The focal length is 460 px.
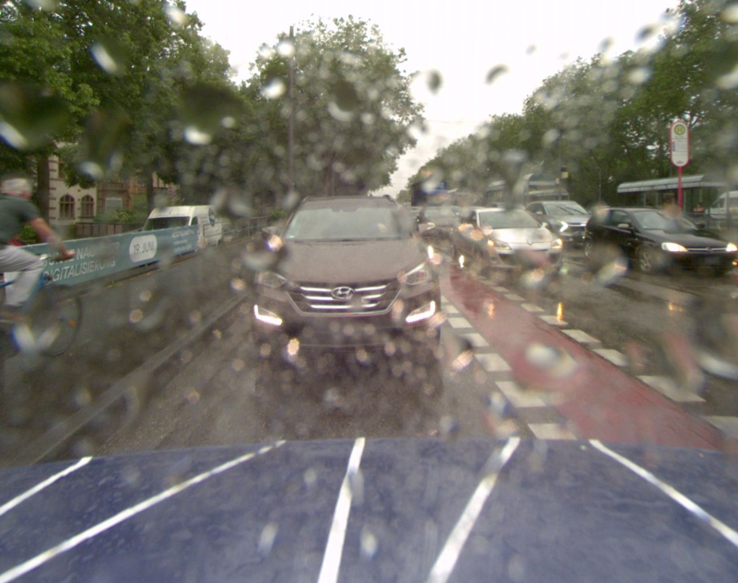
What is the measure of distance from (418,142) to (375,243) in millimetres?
43708

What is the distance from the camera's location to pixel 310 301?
156 inches

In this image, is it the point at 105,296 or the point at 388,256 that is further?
the point at 105,296

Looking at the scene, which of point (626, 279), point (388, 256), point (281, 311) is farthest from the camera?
point (626, 279)

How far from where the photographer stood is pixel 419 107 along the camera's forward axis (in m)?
40.4

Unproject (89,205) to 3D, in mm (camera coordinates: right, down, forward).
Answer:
(-28371, -8642, 44893)

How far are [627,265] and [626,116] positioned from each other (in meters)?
42.4

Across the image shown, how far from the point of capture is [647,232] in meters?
10.2

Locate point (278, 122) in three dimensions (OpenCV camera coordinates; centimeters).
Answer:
(-724, -1332, 3444)

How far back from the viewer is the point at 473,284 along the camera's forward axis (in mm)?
9710

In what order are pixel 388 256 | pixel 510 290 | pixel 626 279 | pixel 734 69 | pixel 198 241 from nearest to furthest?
pixel 388 256 → pixel 510 290 → pixel 626 279 → pixel 198 241 → pixel 734 69

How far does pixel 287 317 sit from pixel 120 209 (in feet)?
165

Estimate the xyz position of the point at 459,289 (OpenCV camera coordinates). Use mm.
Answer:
(1749, -63, 9054)

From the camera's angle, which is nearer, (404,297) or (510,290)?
(404,297)

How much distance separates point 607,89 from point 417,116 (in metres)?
20.9

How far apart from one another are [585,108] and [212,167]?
40.4 metres

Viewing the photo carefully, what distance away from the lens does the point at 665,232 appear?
35.7ft

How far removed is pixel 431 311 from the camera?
4.29 m

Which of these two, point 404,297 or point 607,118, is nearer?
point 404,297

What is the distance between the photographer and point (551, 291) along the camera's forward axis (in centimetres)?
899

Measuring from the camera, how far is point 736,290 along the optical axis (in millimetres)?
3688

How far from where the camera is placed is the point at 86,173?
27.3 meters

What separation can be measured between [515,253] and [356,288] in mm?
6166
